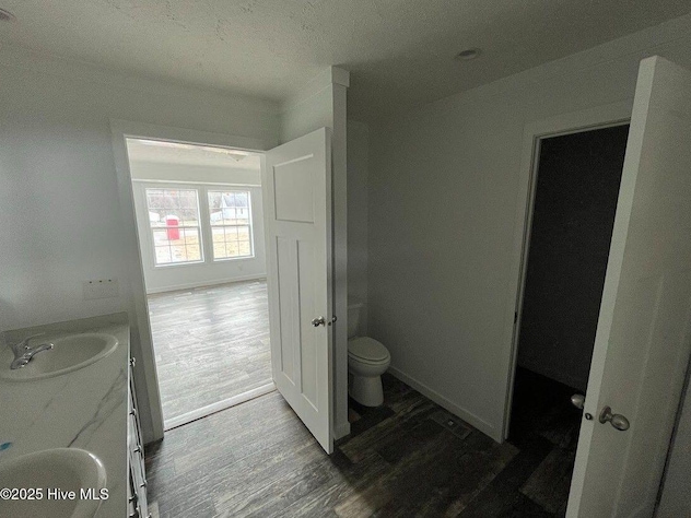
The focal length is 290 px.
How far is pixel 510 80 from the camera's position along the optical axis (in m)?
1.64

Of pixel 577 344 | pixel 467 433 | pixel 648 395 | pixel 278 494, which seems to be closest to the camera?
pixel 648 395

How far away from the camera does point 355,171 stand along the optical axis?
104 inches

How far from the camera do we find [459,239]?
6.64ft

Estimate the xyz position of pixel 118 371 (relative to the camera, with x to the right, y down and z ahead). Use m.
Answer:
(-0.96, 0.48, 1.23)

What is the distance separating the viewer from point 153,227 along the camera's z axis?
542 centimetres

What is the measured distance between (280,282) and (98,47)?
1.58m

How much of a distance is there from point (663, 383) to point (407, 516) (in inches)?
50.8

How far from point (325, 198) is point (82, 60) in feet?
4.62

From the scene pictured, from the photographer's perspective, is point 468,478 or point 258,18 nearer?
point 258,18

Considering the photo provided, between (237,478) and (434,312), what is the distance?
170 centimetres

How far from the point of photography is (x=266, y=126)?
2.10 metres

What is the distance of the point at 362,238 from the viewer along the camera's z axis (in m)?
2.79

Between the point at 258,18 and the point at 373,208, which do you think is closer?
the point at 258,18

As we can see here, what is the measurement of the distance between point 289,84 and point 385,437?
7.86 ft

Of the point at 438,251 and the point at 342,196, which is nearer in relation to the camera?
the point at 342,196

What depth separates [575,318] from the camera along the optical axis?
2.46m

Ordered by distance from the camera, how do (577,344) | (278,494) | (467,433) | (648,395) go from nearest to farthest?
(648,395)
(278,494)
(467,433)
(577,344)

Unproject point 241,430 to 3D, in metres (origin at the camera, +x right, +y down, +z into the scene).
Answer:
(-0.75, 1.24, 2.08)

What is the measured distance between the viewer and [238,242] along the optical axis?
6374mm

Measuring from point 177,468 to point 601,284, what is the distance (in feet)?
10.9

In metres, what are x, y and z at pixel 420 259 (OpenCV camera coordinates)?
(0.61, 0.00, 2.33)

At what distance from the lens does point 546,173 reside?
2.51 meters
